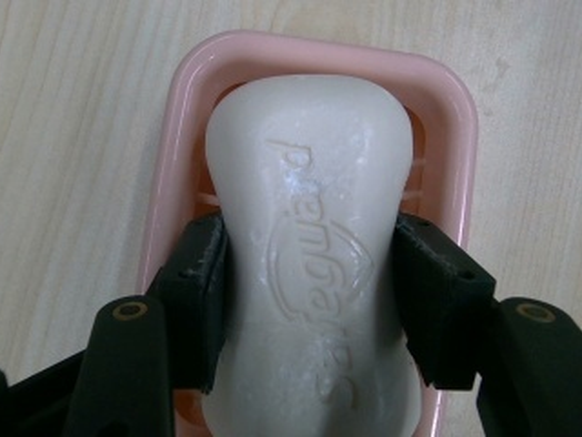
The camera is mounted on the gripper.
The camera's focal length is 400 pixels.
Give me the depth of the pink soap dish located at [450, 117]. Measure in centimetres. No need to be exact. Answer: Around 11 centimetres.
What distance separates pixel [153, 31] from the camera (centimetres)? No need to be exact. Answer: Around 14 centimetres.
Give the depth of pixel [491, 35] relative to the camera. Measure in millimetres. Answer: Around 143 millimetres.
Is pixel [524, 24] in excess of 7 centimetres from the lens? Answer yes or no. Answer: Yes.
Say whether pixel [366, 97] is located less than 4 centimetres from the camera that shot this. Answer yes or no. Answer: No.
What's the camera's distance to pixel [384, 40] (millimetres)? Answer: Around 141 millimetres.
